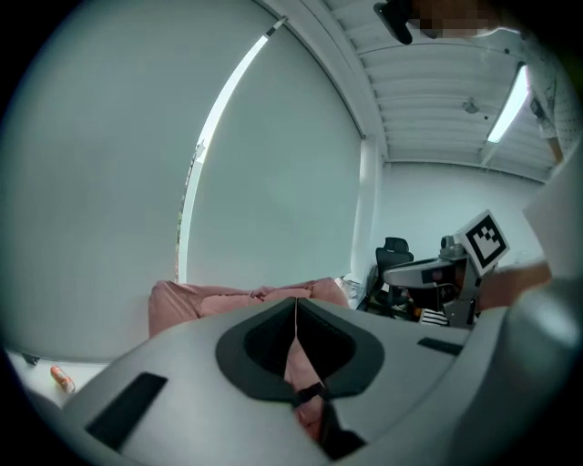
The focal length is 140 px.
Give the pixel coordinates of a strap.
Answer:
(309, 393)

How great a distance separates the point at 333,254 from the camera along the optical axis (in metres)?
1.333

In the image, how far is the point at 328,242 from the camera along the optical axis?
1214 millimetres

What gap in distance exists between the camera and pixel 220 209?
517mm

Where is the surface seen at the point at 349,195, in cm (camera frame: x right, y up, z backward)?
(65.2, 42.5, -149.7)

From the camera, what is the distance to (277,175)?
71.4 cm

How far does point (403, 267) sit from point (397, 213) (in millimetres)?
2650

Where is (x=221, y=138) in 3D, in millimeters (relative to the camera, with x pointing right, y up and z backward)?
(-293, 384, -466)

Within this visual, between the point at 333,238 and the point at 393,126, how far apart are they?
2227mm

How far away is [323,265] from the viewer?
3.943 feet

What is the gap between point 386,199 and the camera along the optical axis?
225.6 centimetres

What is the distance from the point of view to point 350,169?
4.828 feet

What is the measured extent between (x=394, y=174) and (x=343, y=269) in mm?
2166

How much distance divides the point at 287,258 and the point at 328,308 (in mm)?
767

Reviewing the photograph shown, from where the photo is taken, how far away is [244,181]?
1.894 ft

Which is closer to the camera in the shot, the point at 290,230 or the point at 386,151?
the point at 290,230

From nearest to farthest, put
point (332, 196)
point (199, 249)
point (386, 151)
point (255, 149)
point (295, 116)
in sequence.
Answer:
point (199, 249) < point (255, 149) < point (295, 116) < point (332, 196) < point (386, 151)

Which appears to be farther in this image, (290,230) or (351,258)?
(351,258)
